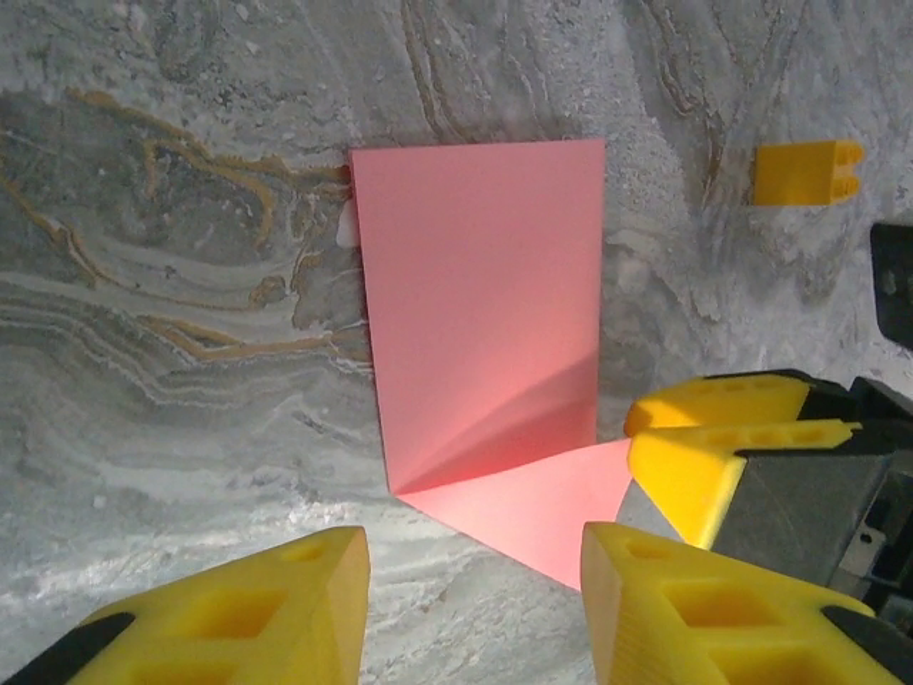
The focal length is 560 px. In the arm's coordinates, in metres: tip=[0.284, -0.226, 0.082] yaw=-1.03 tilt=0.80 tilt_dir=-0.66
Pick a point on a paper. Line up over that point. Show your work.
Paper: at (482, 234)
Spot straight below the gripper: (284, 445)
Offset right in the image ~ 0.066 m
Offset up in the image ~ 0.053 m
Image right, in the arm's axes = (cos(yaw), sin(yaw)) = (cos(-1.03), sin(-1.03)) = (0.515, -0.857)
Image up, in the arm's axes = (-sin(yaw), cos(yaw)) = (0.857, 0.515)
Move = offset right * image right + offset up * image up = 0.066 * (0.515, -0.857) + 0.053 * (0.857, 0.515) = (0.079, -0.029) m
Goal = tip + move = (0.284, -0.226) + (0.079, -0.029) = (0.363, -0.255) m
Length of the move = sqrt(0.079**2 + (-0.029)**2) = 0.084 m
Lined up before moving (within 0.02 m)? 0.084 >= 0.02, so no
